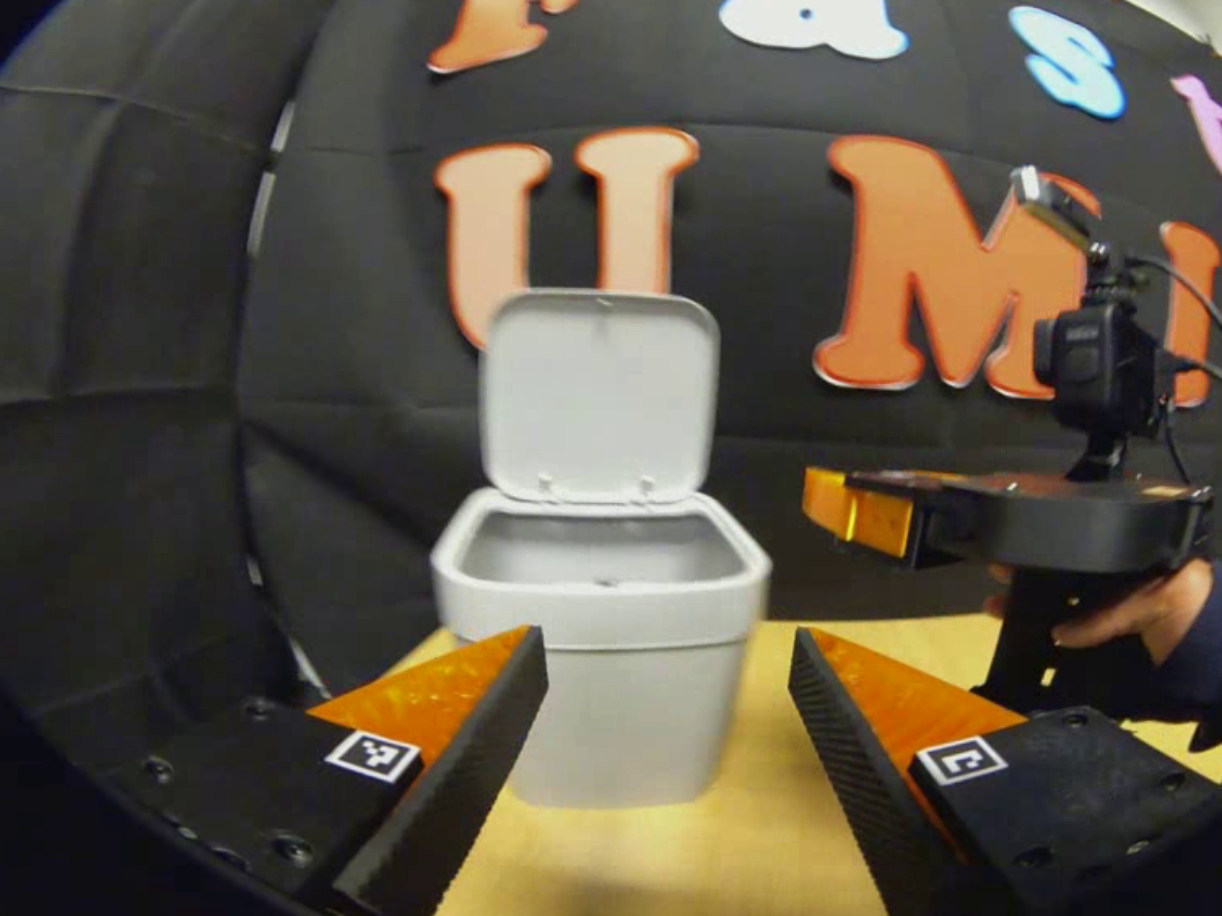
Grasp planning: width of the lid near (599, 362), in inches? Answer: about 8.6 in
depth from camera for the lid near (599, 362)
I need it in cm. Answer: about 47.1 cm
